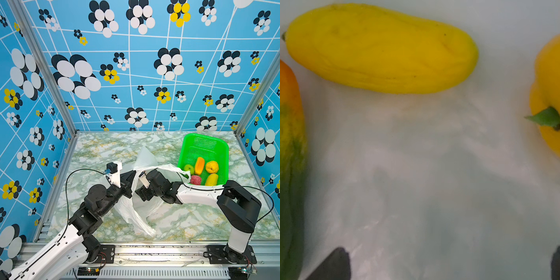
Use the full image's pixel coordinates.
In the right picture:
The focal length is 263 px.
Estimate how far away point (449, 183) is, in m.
0.160
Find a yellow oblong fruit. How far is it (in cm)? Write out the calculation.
Location: (382, 48)
Edge pixels: (288, 27), (470, 73)
Span in the image = sqrt((470 - 288)^2 + (73 - 27)^2) = 188 px
Physical span ≈ 11.2 cm
Depth = focal length * physical span / span in the image = 263 * 11.2 / 188 = 15.7 cm
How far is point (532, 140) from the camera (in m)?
0.166
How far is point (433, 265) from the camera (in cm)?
14.5
